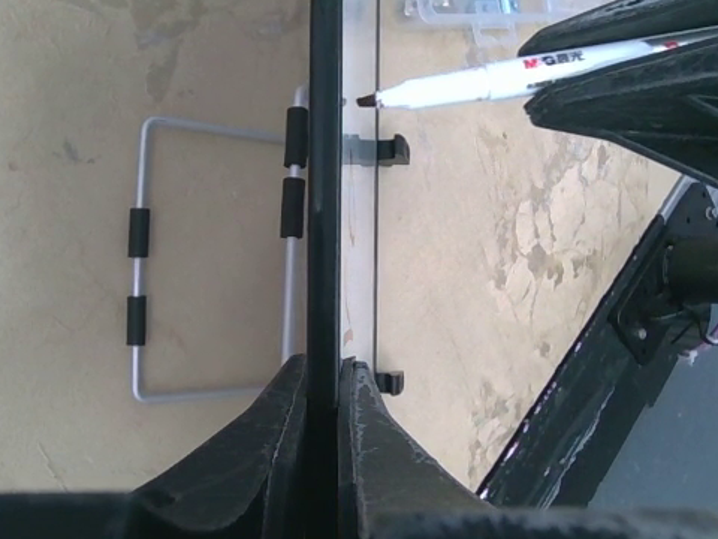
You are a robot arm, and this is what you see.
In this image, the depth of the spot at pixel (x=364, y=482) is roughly 7.9 centimeters.
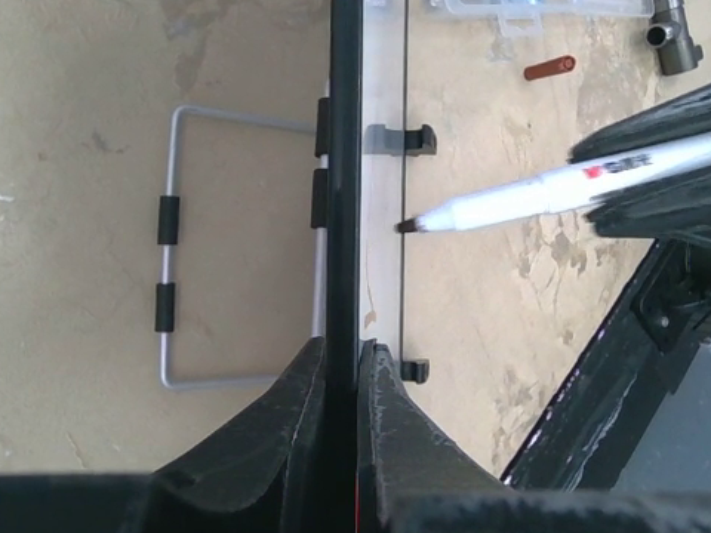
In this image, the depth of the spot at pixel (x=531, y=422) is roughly 51.2 centimeters.
